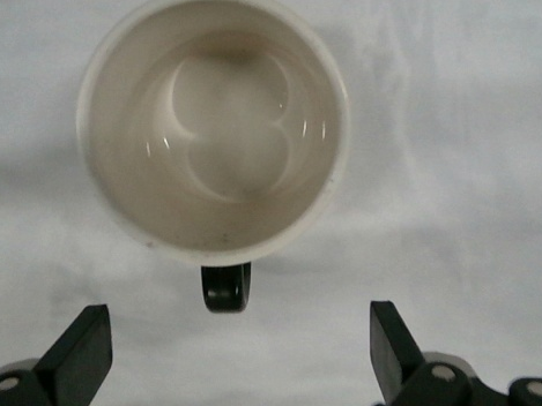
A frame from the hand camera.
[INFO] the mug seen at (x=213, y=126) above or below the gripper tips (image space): above
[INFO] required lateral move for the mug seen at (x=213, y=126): left
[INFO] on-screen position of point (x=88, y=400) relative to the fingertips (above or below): below
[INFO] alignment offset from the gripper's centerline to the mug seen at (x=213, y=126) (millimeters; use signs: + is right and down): (-17, -64)
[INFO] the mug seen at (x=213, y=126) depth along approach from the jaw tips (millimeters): 64
